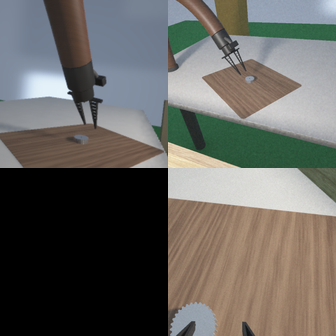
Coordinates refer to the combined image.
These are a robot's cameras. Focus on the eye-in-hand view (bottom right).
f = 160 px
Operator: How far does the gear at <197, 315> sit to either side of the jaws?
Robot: left: 2.7 cm
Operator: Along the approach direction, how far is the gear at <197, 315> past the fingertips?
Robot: ~4.9 cm
